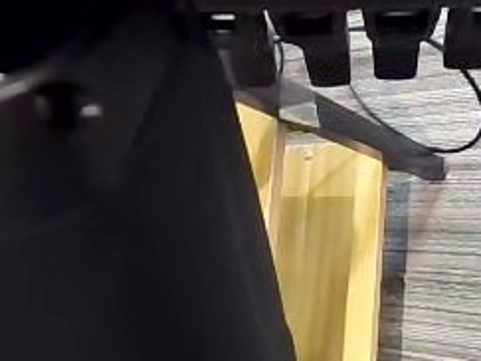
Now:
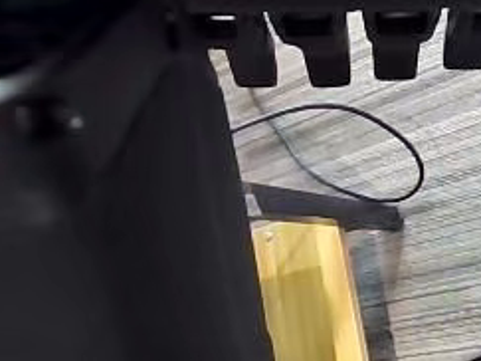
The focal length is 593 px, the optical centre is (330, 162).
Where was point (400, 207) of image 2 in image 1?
[447, 159]
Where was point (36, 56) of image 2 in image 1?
on the gripper
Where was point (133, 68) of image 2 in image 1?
on the gripper
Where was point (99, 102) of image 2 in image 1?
on the gripper
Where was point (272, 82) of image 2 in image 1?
on the gripper
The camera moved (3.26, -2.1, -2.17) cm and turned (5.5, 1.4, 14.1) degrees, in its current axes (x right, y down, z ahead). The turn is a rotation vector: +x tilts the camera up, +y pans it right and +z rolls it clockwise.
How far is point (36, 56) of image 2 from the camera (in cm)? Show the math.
Match in image 1: it moves with the camera, so can't triangulate
Depth by eye ≈ 5.4 cm
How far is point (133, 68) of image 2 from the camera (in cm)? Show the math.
Match in image 1: it moves with the camera, so can't triangulate
Depth by eye ≈ 5.3 cm
